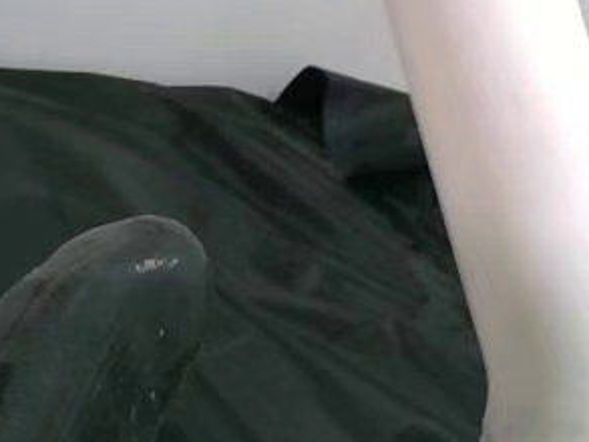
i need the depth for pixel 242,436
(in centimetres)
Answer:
about 37.5 centimetres
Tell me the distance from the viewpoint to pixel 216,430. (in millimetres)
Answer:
about 372 millimetres
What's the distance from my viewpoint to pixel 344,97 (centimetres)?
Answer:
about 71.7 centimetres
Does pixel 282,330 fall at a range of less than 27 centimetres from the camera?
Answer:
no
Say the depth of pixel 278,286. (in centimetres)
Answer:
about 49.5 centimetres
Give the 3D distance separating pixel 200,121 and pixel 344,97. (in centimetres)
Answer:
about 14.3 centimetres
